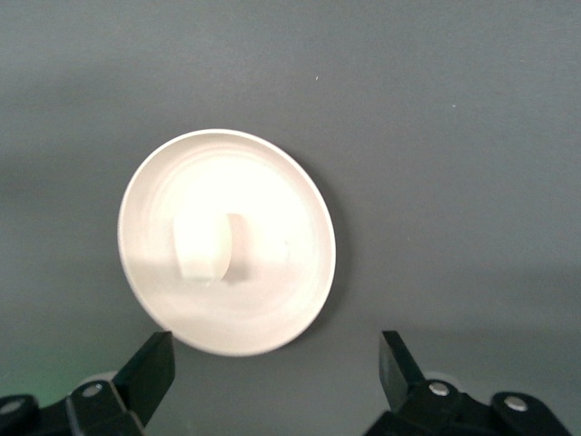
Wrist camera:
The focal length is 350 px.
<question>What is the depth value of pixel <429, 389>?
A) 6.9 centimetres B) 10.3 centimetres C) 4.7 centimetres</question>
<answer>B) 10.3 centimetres</answer>
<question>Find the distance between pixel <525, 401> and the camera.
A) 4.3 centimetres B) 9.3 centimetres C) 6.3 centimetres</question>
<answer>B) 9.3 centimetres</answer>
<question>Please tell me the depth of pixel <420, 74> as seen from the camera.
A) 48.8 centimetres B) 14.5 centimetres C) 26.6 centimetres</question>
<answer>C) 26.6 centimetres</answer>
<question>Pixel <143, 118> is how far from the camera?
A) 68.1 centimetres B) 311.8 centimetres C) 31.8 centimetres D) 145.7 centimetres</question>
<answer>C) 31.8 centimetres</answer>
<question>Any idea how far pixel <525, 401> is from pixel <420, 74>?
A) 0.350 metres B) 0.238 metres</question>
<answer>B) 0.238 metres</answer>
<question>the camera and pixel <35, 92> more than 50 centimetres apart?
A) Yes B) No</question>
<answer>B) No</answer>
